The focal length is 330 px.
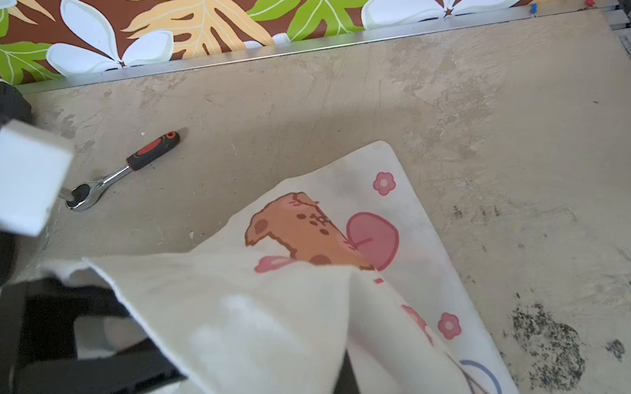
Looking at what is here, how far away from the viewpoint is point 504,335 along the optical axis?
27.8cm

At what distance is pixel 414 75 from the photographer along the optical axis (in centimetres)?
38.2

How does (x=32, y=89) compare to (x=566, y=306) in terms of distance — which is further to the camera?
(x=32, y=89)

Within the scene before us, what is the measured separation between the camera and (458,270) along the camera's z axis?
0.988 ft

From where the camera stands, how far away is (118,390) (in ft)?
0.395

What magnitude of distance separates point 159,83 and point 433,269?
425 millimetres

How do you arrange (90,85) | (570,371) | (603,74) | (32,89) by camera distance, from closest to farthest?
(570,371), (603,74), (90,85), (32,89)

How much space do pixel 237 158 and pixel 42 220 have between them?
0.928 feet

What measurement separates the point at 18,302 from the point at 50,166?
0.074 metres

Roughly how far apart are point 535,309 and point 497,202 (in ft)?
0.293

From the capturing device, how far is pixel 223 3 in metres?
0.413

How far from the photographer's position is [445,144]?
13.56 inches

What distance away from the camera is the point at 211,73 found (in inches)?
17.59

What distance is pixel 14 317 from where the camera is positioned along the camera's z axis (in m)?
0.135

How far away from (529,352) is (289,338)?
26.4 centimetres

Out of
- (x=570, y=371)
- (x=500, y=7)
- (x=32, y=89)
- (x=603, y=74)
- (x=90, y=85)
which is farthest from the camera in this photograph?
(x=32, y=89)

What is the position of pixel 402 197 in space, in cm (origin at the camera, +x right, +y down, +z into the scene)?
(8.9, -0.1, 33.2)

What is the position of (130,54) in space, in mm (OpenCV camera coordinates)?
(-292, -211, 494)

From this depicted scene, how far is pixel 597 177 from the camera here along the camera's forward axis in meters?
0.305

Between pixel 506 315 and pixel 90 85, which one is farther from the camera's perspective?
pixel 90 85

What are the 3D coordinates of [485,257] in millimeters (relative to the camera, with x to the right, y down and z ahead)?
(154, 49, 300)

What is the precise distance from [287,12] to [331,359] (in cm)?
44.0

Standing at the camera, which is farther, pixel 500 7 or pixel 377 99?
pixel 500 7
